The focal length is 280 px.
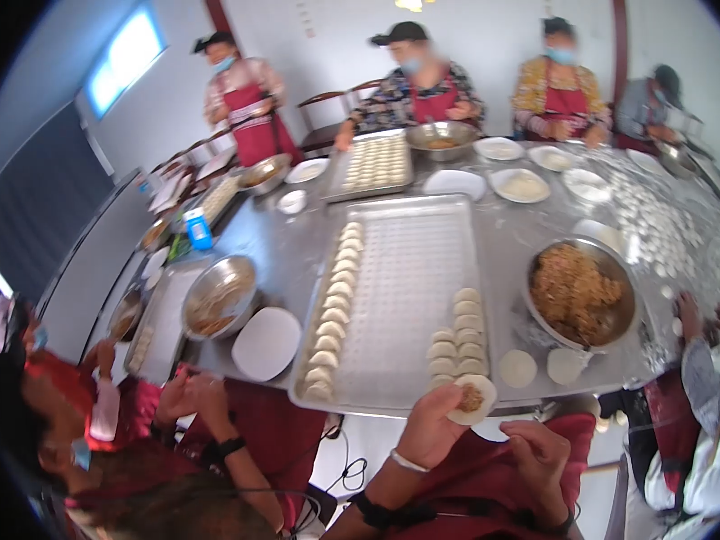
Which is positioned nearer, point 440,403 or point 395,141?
point 440,403

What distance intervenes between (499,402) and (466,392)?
115 millimetres

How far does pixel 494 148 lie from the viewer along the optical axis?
924mm

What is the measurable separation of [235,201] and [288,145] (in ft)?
2.16

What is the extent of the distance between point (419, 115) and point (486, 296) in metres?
0.95

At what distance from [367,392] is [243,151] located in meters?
1.55

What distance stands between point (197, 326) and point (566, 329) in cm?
96.4

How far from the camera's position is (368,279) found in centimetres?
68.4

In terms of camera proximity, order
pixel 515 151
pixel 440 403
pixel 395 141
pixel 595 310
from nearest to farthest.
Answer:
pixel 440 403 < pixel 595 310 < pixel 515 151 < pixel 395 141

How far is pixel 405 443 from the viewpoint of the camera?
28.3cm

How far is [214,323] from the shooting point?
0.71 meters

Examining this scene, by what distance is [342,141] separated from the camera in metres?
1.15

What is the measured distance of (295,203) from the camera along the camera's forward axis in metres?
0.93

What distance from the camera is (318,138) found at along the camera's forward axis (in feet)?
6.13

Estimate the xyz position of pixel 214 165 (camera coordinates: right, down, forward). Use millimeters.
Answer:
(-1308, -925, 2110)

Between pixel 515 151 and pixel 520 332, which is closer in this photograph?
pixel 520 332

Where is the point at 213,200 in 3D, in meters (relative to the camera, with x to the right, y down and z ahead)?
(-0.754, -0.350, 1.249)

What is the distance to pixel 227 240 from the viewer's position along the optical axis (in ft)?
3.52

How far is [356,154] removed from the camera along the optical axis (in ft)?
3.58

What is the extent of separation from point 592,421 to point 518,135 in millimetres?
1546

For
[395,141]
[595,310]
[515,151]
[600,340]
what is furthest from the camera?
[395,141]

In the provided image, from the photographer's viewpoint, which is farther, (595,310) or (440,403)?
(595,310)

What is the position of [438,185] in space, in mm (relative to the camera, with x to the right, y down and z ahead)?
(239, -262, 803)
